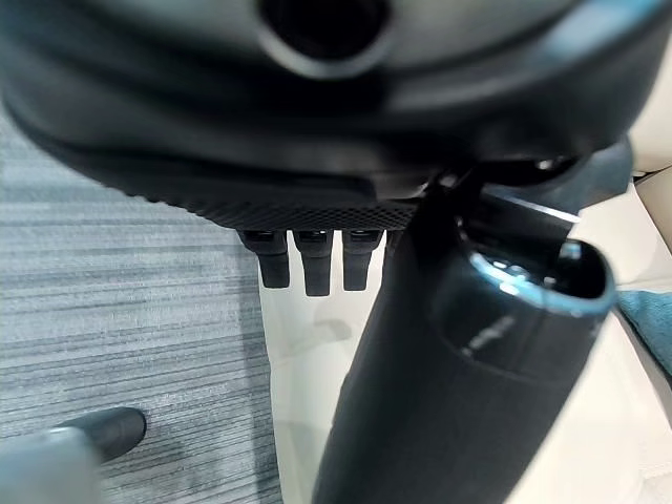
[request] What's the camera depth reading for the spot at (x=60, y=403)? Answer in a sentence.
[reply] Seen from the camera, the spot at (x=60, y=403) lies at a depth of 20.2 inches.
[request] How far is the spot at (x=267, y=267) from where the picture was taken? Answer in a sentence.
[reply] The range from the camera to the spot at (x=267, y=267) is 5.6 inches.
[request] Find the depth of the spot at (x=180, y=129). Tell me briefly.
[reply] The camera depth at the spot at (x=180, y=129) is 1.9 inches.
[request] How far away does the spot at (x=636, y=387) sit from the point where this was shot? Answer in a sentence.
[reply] The camera's distance to the spot at (x=636, y=387) comes out to 13.5 inches.
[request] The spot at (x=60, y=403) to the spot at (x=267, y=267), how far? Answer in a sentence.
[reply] The actual distance between the spot at (x=60, y=403) and the spot at (x=267, y=267) is close to 24.2 inches.
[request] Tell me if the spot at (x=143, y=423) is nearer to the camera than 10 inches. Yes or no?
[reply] No
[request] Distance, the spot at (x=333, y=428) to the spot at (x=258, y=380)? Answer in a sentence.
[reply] The spot at (x=333, y=428) and the spot at (x=258, y=380) are 22.5 inches apart.
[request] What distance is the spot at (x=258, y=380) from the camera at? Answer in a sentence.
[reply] In camera coordinates, the spot at (x=258, y=380) has a depth of 24.2 inches.
